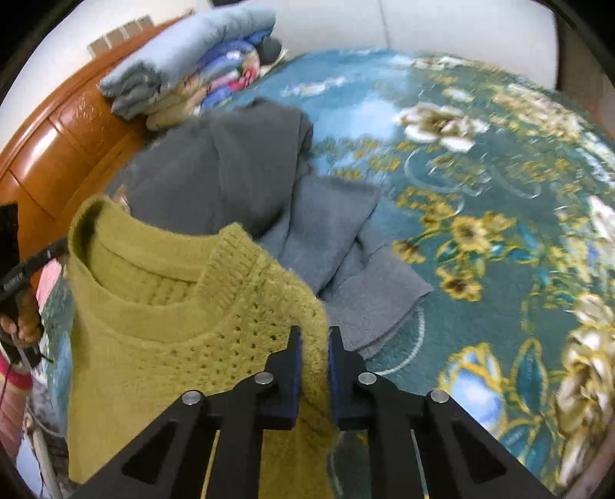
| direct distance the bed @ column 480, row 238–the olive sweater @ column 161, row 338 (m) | 0.272 |
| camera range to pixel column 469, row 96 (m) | 0.318 |
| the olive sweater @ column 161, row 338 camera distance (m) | 0.131 |
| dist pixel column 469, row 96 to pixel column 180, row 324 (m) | 0.617 |
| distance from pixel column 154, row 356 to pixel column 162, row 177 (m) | 0.150 |
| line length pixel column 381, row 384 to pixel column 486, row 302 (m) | 0.141 |
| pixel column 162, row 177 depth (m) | 0.169 |
